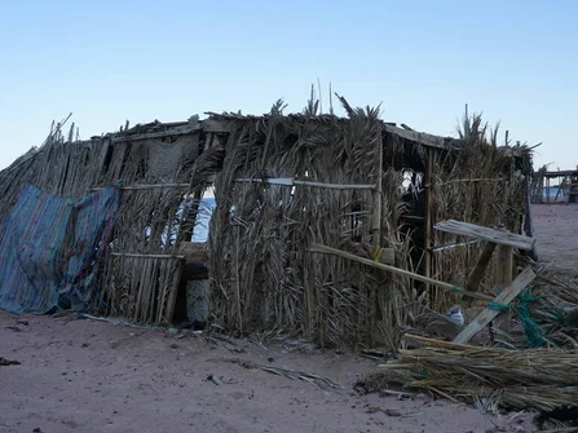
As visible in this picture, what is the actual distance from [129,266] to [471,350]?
4.04 m

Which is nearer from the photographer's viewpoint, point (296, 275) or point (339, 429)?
point (339, 429)

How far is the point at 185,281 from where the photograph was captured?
287 inches

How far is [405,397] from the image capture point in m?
4.81

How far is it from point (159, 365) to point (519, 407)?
3.04 meters

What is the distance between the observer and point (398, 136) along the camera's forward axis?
655 centimetres

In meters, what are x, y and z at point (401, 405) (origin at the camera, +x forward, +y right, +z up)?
(4.67, 0.82, -1.38)

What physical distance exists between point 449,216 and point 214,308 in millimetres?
3111

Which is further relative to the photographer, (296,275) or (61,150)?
(61,150)

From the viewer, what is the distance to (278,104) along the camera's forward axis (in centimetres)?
655

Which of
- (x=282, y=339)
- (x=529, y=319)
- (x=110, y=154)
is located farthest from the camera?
(x=110, y=154)

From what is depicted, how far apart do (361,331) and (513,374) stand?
5.64ft

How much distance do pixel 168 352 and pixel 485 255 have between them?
3.08 metres

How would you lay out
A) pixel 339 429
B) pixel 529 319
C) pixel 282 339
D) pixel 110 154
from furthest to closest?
pixel 110 154 > pixel 282 339 > pixel 529 319 > pixel 339 429

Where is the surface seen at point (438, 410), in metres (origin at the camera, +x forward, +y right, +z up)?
(4.50, 1.06, -1.37)

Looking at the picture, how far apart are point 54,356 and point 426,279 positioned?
11.5 ft

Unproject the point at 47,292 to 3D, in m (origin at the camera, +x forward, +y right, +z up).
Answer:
(8.04, -3.06, -0.96)

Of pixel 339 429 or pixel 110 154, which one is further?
pixel 110 154

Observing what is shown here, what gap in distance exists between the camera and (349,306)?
6.03 metres

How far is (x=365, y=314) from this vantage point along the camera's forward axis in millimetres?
6013

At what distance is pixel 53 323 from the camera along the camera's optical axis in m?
7.36

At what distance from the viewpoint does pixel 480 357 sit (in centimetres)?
479

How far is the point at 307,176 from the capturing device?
6.41m
